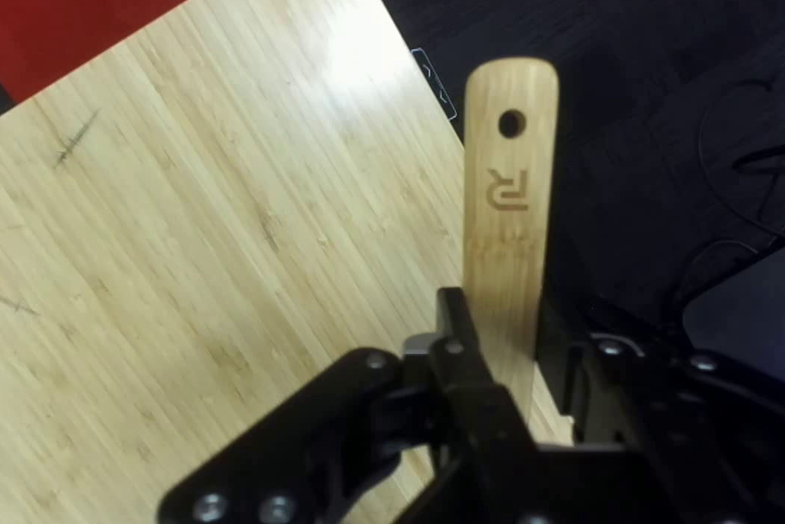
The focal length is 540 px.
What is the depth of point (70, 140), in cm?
33.5
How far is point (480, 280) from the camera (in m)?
0.158
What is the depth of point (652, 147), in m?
1.227
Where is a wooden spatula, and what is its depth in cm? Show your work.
Location: (513, 84)
Edges: (464, 235), (545, 239)
Apparent size = √((545 - 464)² + (239 - 235)²) = 81 px
Physical size ≈ 2.3 cm
Depth = focal length · physical size / apparent size = 540 · 2.3 / 81 = 15.3 cm
